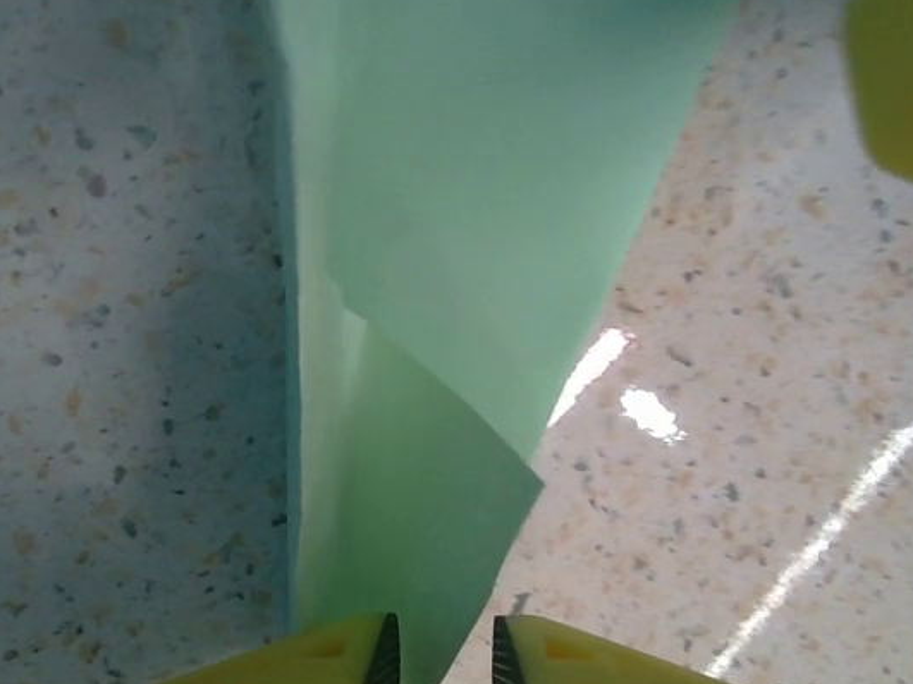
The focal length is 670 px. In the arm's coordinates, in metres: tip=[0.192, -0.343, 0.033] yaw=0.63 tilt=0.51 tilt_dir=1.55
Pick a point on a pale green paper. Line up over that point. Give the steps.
Pale green paper: pixel (484, 134)
Going straight down, the gripper lands at: (411, 601)
Gap right in the image ≈ 0.013 m
Gap up in the image ≈ 0.076 m
Image right, in the arm's axes = (cos(yaw), sin(yaw)) = (cos(0.63), sin(0.63)) = (0.808, 0.589)
Image up, in the arm's axes = (-sin(yaw), cos(yaw)) = (-0.589, 0.808)
Move = gap right × image right + gap up × image up = 0.013 × (0.808, 0.589) + 0.076 × (-0.589, 0.808) = (-0.034, 0.069) m
New position = tip + move = (0.192, -0.343) + (-0.034, 0.069) = (0.158, -0.274) m
Distance to move = √((-0.034)² + 0.069²) = 0.077 m
Lined up already (within 0.02 m)? 0.077 ≥ 0.02, so no
